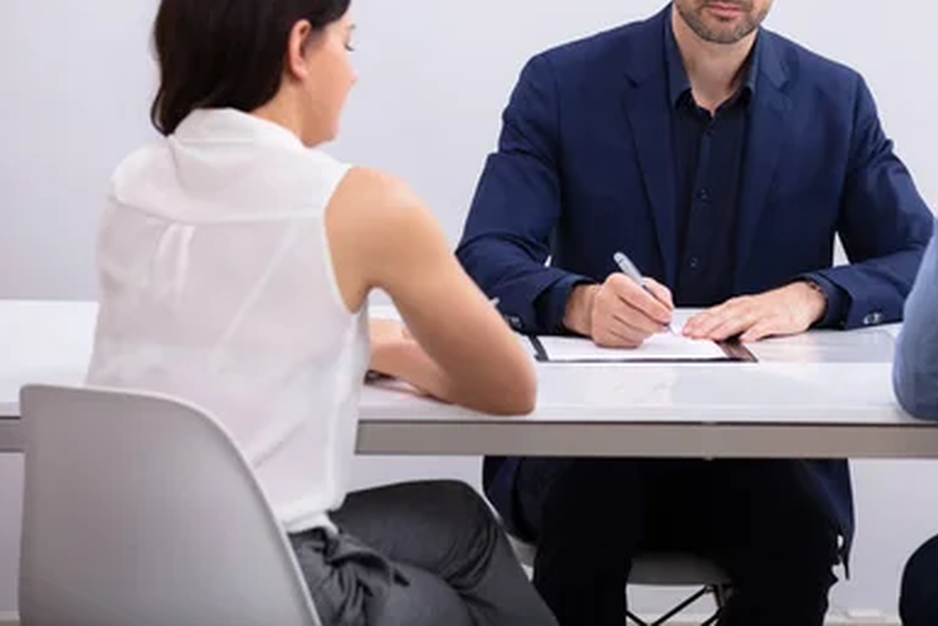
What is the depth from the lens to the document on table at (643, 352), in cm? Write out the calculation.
Edge pixels: (532, 347), (747, 348)
True size across the view ≈ 29.2 cm
Size in pixels = sqrt((747 - 532)^2 + (348 - 347)^2) = 215 px
Focal length ≈ 2000 px
Depth = focal length * true size / size in pixels = 2000 * 29.2 / 215 = 271.6 cm
